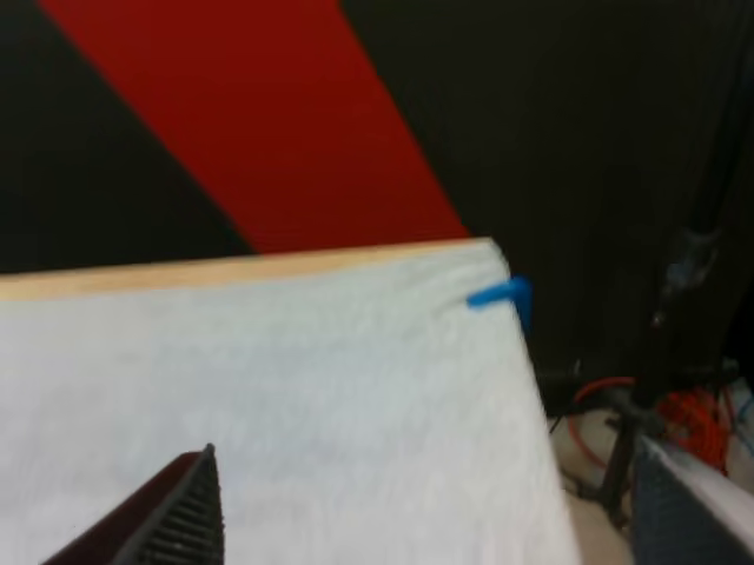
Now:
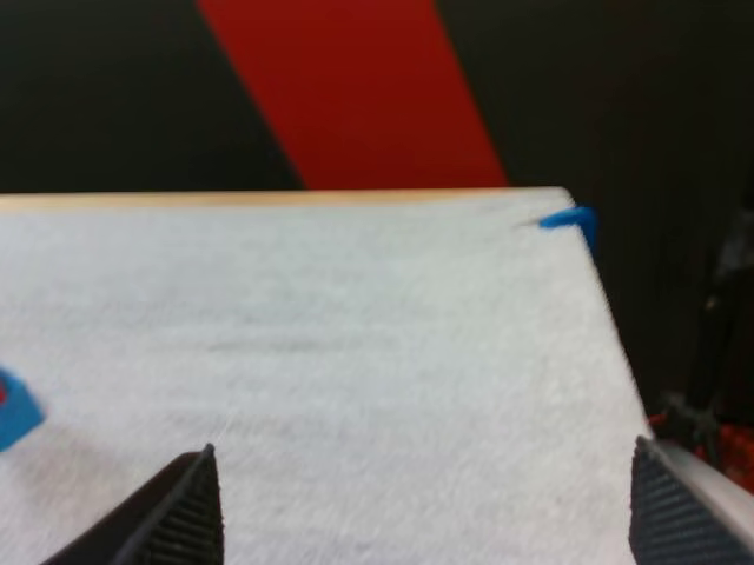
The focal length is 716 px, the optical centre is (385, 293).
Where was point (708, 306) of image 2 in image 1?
[655, 321]
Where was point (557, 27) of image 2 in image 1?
[485, 17]
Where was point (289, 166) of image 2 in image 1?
[190, 178]
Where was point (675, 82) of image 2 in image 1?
[619, 69]
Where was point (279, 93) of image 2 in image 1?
[168, 103]
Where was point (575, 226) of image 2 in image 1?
[508, 303]
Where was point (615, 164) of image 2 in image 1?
[555, 154]
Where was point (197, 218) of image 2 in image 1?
[72, 316]
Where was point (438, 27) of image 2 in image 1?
[347, 24]
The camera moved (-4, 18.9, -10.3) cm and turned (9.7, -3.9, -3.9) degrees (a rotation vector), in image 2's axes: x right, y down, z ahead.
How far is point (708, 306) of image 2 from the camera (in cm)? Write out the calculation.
Same point in image 1: (655, 321)
Lens distortion: small
Corrected for the turn = (655, 321) rotated by (-9.7, 3.9, 3.9) degrees = (713, 468)
Parallax in y = 468 − 306 = 162 px
Pixels from centre = 468 − 293 = 175 px
Depth = (focal length × move down − pixels from centre × move ahead) ÷ parallax = (716 × 18.9 − 175 × (-10.3)) ÷ 162 = (13532.4 − (-1802.5)) ÷ 162 = 15334.9 ÷ 162 = 94.7 cm
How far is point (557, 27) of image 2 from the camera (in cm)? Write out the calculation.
Same point in image 1: (485, 17)
Lens distortion: small
Corrected for the turn = (485, 17) rotated by (-9.7, 3.9, 3.9) degrees = (543, 155)
Parallax in y = 155 − 27 = 128 px
Pixels from centre = 155 − 293 = -138 px
Depth = (focal length × move down − pixels from centre × move ahead) ÷ parallax = (716 × 18.9 − (-138) × (-10.3)) ÷ 128 = (13532.4 − 1421.4) ÷ 128 = 12111 ÷ 128 = 94.6 cm
